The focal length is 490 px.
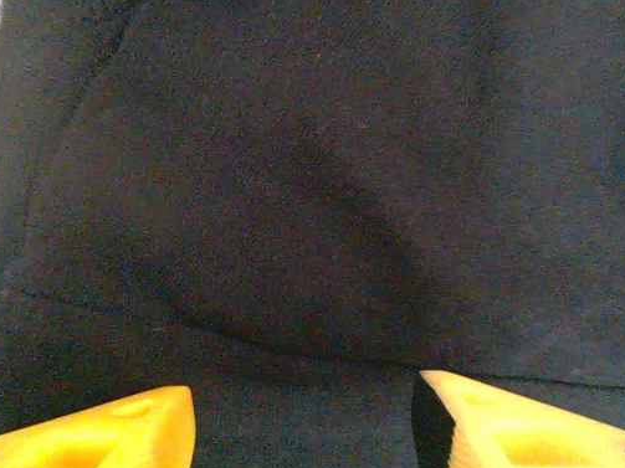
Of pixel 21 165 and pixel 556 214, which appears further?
pixel 556 214

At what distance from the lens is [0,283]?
0.323 ft

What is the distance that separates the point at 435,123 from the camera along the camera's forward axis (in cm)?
10.5

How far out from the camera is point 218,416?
4.63 inches

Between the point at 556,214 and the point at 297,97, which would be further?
the point at 556,214

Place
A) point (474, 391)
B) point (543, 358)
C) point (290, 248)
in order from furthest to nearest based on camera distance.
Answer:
1. point (543, 358)
2. point (290, 248)
3. point (474, 391)

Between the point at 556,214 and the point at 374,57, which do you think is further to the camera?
the point at 556,214

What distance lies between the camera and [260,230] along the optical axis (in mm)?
105

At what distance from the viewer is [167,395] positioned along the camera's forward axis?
8.7 cm

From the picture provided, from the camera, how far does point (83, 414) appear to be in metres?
0.077

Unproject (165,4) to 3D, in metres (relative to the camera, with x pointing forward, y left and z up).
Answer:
(0.089, 0.027, 0.043)

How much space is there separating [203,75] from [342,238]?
0.149ft

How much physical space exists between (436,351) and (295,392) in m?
0.037

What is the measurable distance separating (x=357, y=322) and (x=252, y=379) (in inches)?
1.13

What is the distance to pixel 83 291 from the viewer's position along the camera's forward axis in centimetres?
10.4

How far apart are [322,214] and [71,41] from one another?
0.197 ft

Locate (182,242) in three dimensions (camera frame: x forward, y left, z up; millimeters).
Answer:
(103, 28, -2)

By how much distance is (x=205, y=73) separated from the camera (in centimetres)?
9.5

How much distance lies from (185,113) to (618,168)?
10.1cm

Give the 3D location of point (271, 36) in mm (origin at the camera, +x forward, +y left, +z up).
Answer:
(95, 8, 39)

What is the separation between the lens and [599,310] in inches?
5.09

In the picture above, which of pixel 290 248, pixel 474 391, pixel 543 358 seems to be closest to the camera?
pixel 474 391

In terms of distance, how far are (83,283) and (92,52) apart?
0.156 ft
